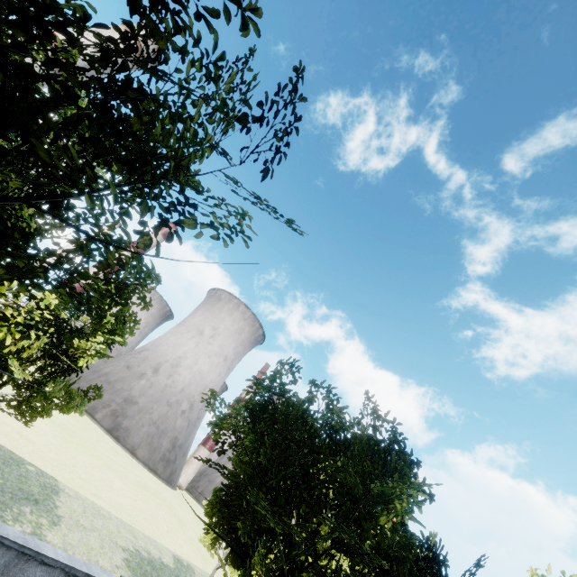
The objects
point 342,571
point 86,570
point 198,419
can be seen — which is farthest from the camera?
point 198,419

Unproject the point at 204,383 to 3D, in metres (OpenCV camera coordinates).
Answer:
(-21.82, 24.62, 74.69)

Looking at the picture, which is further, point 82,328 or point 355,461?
point 355,461

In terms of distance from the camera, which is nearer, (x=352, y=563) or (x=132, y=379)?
(x=352, y=563)

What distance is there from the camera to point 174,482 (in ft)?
215

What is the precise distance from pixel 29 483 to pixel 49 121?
18.2 metres

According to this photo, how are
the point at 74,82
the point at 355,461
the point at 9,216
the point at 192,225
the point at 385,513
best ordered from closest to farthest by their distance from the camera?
the point at 74,82, the point at 192,225, the point at 9,216, the point at 385,513, the point at 355,461

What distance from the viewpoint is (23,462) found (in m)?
15.4

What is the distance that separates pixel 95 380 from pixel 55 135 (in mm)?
74933

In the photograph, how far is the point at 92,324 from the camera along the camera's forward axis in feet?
22.7

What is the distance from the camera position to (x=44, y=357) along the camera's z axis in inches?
340

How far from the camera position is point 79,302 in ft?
21.7

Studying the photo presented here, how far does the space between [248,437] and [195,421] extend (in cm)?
7164

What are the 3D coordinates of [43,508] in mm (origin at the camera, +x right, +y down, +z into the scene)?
(-11050, 9910, 13023)

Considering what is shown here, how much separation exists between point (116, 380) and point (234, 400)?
2565 inches

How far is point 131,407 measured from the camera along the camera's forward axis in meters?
60.9

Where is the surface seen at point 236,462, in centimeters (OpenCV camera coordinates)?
(-159, 532, 884)

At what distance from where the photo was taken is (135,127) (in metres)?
3.88

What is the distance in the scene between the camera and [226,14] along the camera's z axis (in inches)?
79.3

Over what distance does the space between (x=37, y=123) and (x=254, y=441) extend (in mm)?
8912

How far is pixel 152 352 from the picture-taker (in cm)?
7288

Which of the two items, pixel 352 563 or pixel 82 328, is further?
pixel 82 328

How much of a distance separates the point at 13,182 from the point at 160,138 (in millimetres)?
1568
